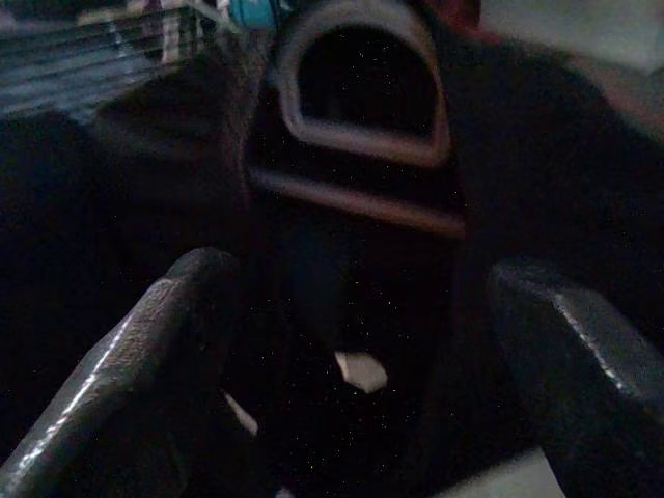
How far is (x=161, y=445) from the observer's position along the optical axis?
0.212 feet

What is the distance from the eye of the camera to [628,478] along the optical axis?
0.197 feet

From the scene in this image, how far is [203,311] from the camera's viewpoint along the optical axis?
0.252 ft

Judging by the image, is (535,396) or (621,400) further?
(535,396)

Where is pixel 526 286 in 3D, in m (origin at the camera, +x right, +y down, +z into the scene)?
(0.037, 0.007, 0.083)

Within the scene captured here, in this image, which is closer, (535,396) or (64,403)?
(64,403)

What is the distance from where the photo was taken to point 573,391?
0.223 feet

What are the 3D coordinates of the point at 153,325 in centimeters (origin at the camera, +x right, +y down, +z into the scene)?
(-2.9, 1.2, 6.6)

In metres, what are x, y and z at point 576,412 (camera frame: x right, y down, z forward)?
(0.038, 0.026, 0.067)

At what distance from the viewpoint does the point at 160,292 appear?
0.238 feet

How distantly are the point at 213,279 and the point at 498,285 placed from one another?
61mm

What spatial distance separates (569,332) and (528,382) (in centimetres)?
1.7

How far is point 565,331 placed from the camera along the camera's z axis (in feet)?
0.228

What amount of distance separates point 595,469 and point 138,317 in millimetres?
75

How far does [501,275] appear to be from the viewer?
0.092m

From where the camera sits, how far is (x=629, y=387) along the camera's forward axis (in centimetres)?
5.8

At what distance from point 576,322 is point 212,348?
0.214ft

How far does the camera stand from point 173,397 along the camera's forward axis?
0.067 meters

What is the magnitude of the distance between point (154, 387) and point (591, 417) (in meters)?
0.066
